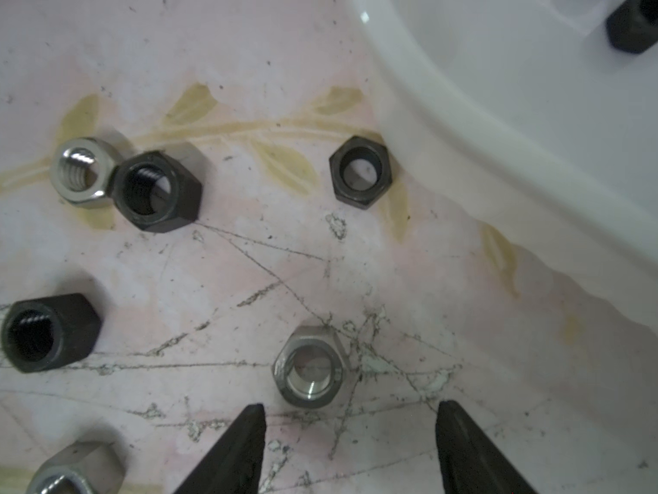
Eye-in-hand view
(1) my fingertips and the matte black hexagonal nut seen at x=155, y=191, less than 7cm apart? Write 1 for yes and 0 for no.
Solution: 0
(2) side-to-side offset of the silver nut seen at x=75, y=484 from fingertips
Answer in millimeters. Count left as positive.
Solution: 93
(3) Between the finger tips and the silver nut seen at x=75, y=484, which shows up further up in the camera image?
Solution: the finger tips
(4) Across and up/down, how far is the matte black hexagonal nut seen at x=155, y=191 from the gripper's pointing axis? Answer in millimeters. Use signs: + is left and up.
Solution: (74, 59)
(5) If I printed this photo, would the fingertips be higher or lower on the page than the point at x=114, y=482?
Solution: higher
